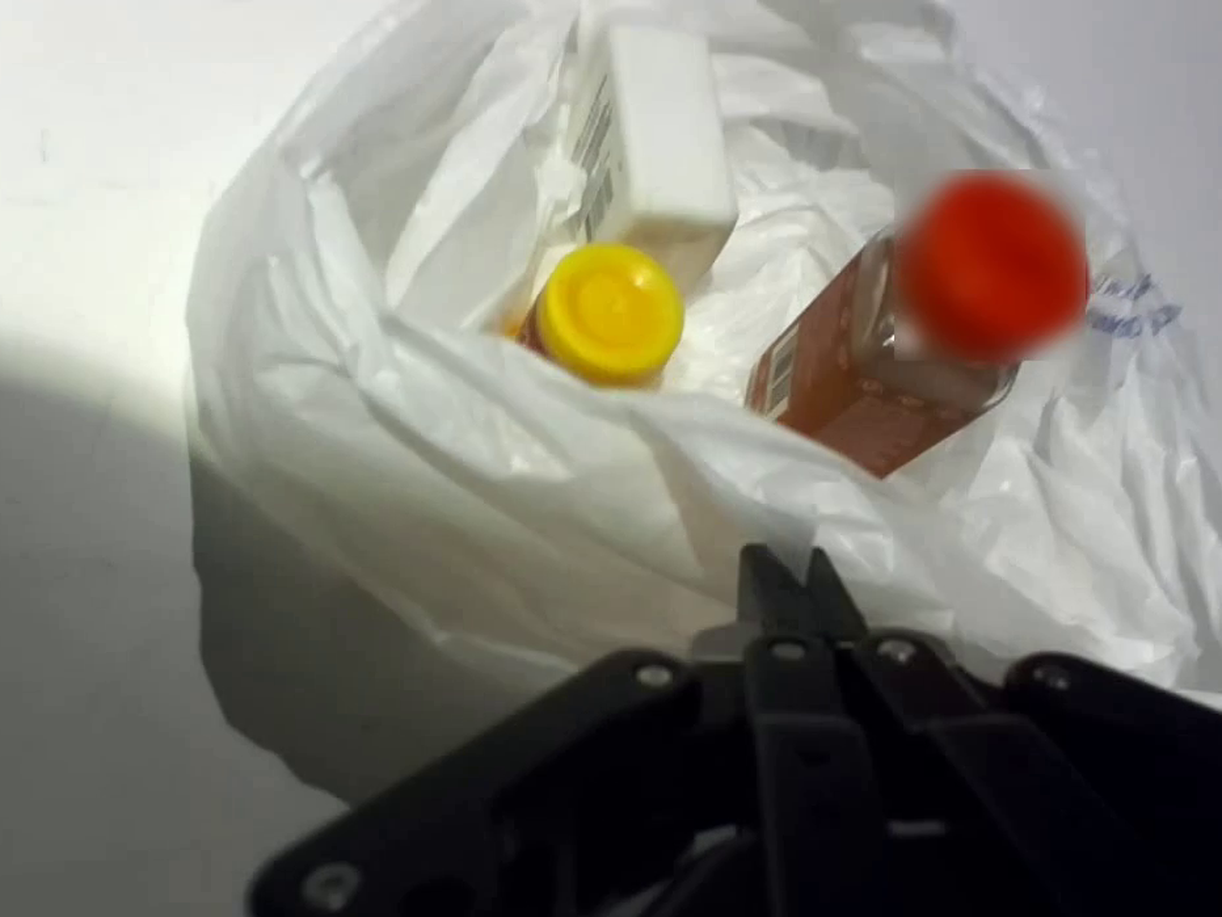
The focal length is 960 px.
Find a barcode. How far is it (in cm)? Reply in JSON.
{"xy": [782, 375], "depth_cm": 27.8}
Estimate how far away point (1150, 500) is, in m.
0.272
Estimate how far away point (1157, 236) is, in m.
0.401
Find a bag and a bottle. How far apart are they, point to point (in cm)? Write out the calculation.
Bag: at (531, 503), depth ≈ 17.6 cm
Bottle: at (956, 293), depth ≈ 22.0 cm
Difference in the image plane ≈ 10.5 cm
Depth difference = 22.0 - 17.6 = 4.4 cm
Straight-line distance = √(difference in the image plane² + depth difference²) = √(10.5² + 4.4²) = 11.4 cm
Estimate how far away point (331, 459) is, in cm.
18.0
